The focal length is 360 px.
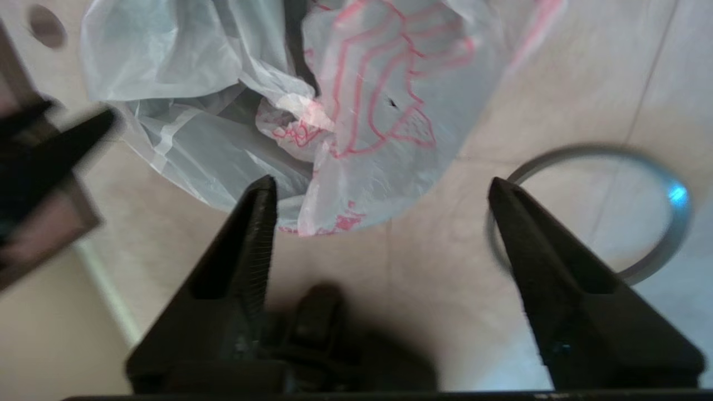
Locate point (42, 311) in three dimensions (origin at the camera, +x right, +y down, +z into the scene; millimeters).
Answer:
(-687, 238, 770)

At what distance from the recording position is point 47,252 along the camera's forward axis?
0.656m

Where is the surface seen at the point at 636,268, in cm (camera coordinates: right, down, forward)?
(41.9, 9.9, 52.8)

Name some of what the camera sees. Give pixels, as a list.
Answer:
- orange-red striped drawing (379, 94)

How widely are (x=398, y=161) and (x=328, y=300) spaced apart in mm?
453

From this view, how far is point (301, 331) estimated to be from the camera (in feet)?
1.919

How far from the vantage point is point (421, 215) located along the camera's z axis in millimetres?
565

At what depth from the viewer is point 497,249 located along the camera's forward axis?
0.576 metres

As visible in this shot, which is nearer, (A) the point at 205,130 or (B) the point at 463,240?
(A) the point at 205,130

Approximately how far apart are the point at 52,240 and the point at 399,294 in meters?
0.656

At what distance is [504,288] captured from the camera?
0.611m

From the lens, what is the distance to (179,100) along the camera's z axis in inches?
10.75

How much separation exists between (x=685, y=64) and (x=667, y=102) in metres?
0.042

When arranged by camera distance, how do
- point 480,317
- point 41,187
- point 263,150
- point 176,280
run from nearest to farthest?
point 41,187 < point 263,150 < point 480,317 < point 176,280

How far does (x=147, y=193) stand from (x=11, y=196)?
1.825ft

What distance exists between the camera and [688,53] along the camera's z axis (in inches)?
14.96

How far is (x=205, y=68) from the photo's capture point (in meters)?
0.248
